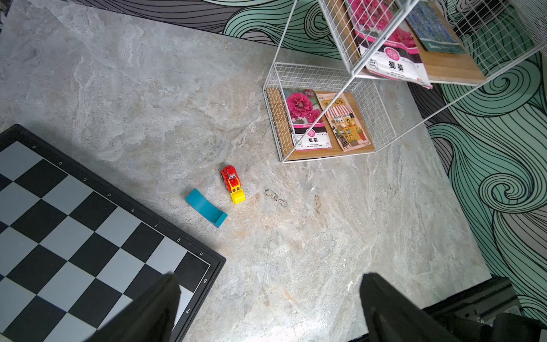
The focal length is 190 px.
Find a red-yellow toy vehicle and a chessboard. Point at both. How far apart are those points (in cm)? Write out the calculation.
Red-yellow toy vehicle: at (228, 173), depth ~ 37.1 cm
Chessboard: at (88, 247), depth ~ 26.1 cm
Gap in the image plane ~ 19.3 cm
Depth gap = 37.1 - 26.1 = 11.0 cm
Distance = sqrt(gap in the image plane**2 + depth gap**2) = sqrt(19.3**2 + 11.0**2) = 22.2 cm
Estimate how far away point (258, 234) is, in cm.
38.8
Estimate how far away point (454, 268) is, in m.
0.527
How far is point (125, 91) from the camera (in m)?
0.384
